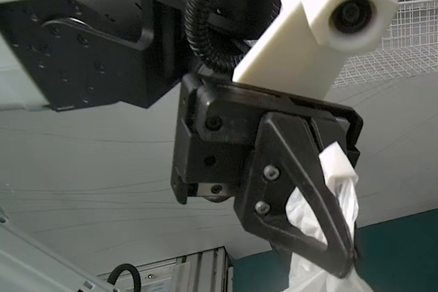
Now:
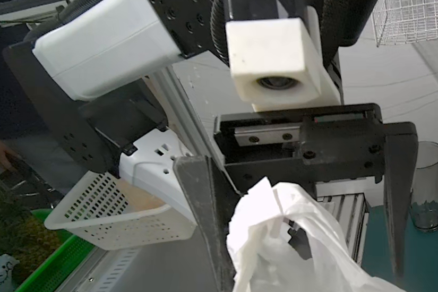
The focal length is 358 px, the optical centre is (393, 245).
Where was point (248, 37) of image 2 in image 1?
moved
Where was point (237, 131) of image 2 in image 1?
moved
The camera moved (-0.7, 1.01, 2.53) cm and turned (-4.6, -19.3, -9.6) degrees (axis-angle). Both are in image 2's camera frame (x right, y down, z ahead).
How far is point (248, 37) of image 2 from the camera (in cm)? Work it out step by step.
In image 1: it moved, so can't triangulate
Depth by eye ≈ 13.1 cm
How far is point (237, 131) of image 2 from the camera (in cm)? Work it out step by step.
In image 1: it moved, so can't triangulate
Depth by eye ≈ 20.3 cm
